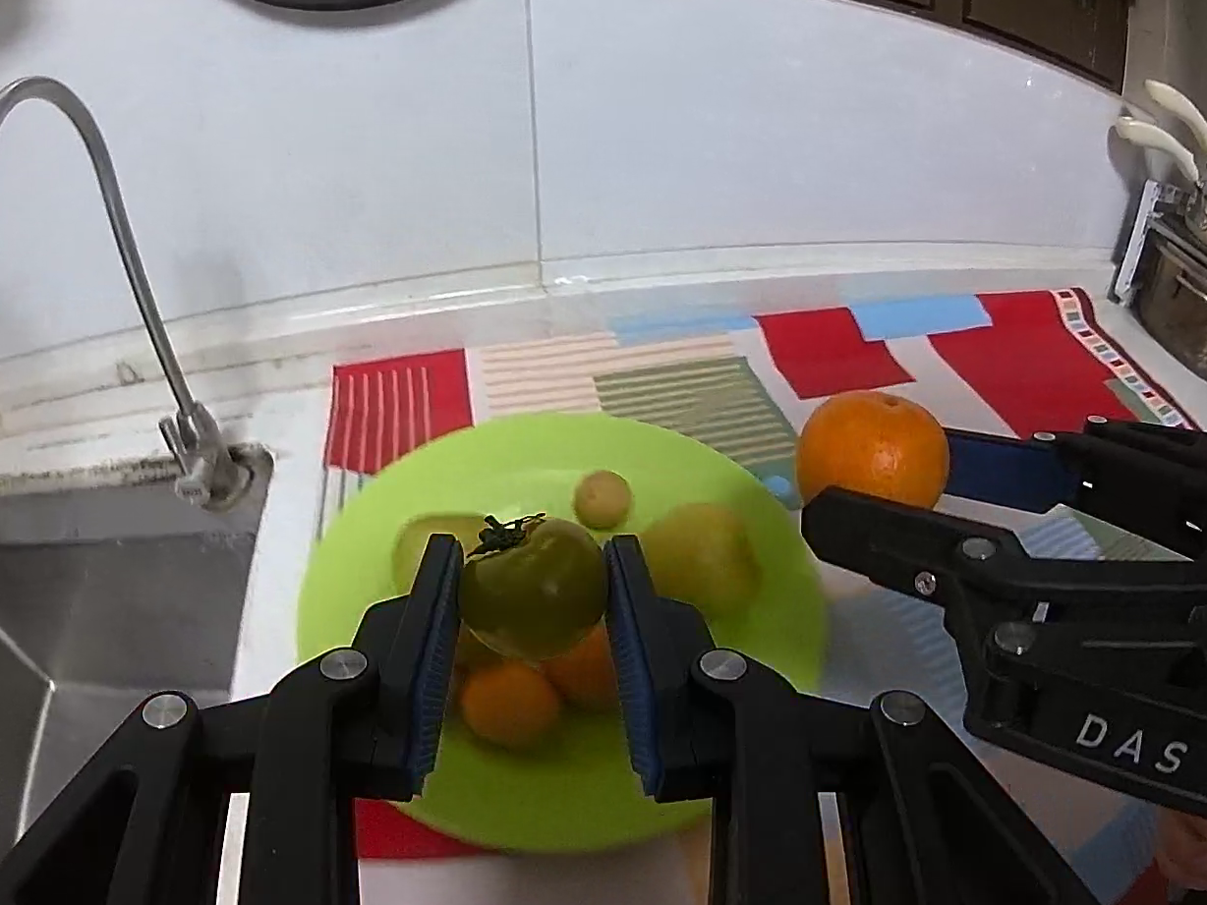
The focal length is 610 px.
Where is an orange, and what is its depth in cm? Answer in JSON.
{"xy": [869, 442], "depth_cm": 12.6}
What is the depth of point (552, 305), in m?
0.398
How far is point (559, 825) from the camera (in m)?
0.161
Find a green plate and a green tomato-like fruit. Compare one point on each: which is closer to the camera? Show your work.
Green plate: pixel (574, 793), depth ~ 17.4 cm
Green tomato-like fruit: pixel (530, 597), depth ~ 10.5 cm
Comparison: 10.5 < 17.4
Closer: green tomato-like fruit
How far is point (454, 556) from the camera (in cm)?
11.6
